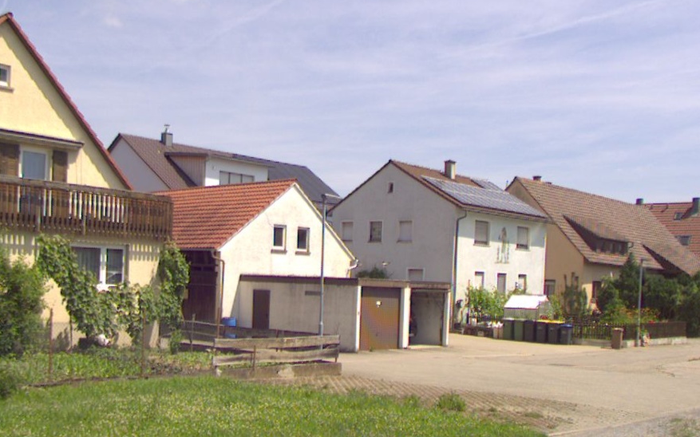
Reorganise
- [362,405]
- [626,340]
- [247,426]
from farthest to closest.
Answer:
1. [626,340]
2. [362,405]
3. [247,426]

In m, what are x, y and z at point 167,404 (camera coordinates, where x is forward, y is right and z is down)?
(11.34, -2.71, 2.65)

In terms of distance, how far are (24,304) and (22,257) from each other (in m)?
1.83

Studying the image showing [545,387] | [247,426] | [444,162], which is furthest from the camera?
[444,162]

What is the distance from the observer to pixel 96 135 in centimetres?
2422

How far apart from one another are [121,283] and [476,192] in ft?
96.7

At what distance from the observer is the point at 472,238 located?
45.1 metres

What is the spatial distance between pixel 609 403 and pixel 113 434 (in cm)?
979

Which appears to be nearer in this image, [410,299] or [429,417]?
[429,417]

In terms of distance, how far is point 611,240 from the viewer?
59.6 metres

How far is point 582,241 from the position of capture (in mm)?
57271

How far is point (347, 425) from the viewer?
34.2 ft

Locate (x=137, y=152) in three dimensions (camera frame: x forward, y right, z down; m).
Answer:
(45.96, -12.48, -3.75)

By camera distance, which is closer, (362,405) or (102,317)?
(362,405)

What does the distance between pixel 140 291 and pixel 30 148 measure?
527 centimetres

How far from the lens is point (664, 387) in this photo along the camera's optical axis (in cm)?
1876

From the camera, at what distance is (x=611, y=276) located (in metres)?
56.1

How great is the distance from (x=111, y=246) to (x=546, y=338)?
2398cm

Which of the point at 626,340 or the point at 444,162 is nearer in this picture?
the point at 626,340

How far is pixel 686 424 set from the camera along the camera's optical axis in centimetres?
1291

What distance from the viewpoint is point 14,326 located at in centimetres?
1804

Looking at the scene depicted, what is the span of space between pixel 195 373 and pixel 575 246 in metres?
45.3

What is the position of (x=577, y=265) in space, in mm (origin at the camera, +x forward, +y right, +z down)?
(56805, 15314, 3239)
